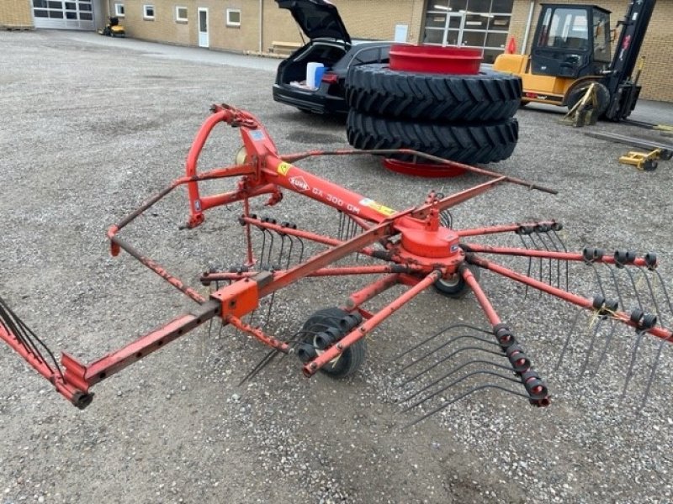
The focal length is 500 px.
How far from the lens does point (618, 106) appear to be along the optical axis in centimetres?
984

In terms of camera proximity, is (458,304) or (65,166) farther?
(65,166)

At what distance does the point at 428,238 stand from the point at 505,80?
132 inches

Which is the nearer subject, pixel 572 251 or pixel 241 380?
pixel 241 380

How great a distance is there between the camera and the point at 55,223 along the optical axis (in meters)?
4.23

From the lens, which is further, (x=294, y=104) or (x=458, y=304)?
(x=294, y=104)

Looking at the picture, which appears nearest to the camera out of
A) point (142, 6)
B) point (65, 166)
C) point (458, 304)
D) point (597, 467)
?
point (597, 467)

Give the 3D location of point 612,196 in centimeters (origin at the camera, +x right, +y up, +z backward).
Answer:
(308, 62, -558)

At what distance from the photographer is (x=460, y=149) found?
529 centimetres

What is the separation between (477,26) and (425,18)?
202 cm

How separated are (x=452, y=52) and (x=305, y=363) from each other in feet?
14.9

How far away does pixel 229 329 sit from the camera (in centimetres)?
299

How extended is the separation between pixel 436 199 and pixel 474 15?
55.6 ft

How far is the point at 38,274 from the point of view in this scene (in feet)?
11.3

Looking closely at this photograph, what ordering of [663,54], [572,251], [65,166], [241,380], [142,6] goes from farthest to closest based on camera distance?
[142,6] > [663,54] > [65,166] > [572,251] > [241,380]

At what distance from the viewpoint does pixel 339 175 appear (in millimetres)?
5910

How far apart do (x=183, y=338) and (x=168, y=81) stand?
11.2m

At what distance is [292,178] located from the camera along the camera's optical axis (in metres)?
3.38

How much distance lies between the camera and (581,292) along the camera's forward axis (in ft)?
11.7

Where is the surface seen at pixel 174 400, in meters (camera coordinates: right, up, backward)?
(-0.79, -0.72, -2.43)

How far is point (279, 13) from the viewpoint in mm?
21656

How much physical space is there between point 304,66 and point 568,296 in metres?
7.33

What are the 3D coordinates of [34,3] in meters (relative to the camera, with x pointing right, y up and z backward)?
(-17.04, 14.04, -28.22)
